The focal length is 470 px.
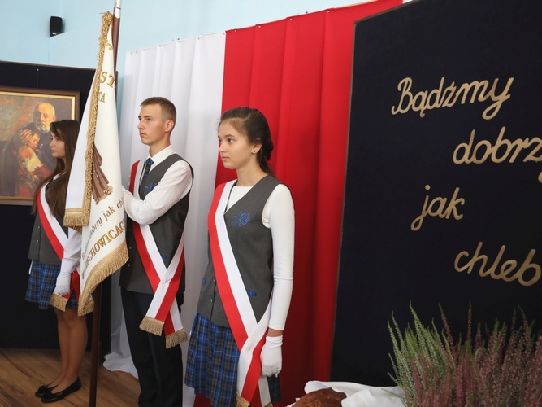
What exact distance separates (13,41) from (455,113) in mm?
4387

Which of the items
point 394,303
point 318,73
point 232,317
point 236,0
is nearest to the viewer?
point 394,303

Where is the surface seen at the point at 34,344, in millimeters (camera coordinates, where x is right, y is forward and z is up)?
(-1533, 3058, -914)

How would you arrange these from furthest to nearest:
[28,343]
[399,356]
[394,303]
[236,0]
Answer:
1. [28,343]
2. [236,0]
3. [394,303]
4. [399,356]

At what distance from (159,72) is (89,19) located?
1.46m

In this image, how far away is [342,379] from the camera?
1.49 m

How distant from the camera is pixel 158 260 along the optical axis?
205cm

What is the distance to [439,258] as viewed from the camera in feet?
4.05

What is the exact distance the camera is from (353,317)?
1.48 metres

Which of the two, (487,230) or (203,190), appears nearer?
(487,230)

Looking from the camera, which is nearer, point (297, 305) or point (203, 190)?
point (297, 305)

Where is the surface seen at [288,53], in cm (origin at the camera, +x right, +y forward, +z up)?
(8, 211, 67)

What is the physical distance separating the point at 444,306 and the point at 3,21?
4593mm

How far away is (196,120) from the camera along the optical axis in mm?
2571

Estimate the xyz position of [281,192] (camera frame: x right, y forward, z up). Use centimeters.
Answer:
(4, 160, 4)

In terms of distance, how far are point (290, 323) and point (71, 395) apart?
4.47 feet

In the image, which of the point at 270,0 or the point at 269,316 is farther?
the point at 270,0

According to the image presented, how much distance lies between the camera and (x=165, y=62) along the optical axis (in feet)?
9.16

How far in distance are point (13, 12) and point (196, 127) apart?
2893mm

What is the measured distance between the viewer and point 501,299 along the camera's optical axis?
1097 mm

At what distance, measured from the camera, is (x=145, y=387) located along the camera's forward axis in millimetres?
2189

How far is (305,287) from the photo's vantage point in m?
2.06

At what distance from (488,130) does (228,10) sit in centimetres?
182
